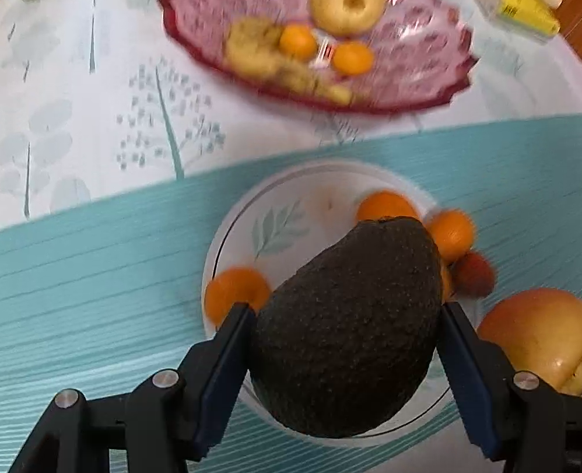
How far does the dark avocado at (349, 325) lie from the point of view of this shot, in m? That's 0.094 meters.
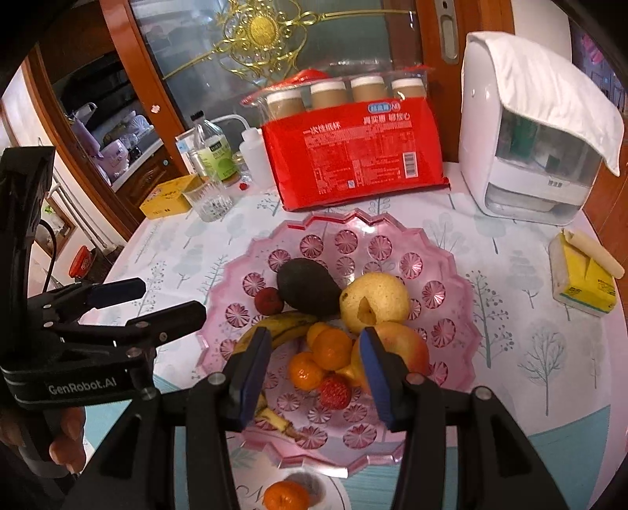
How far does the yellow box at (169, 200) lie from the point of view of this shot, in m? That's 0.487 meters.
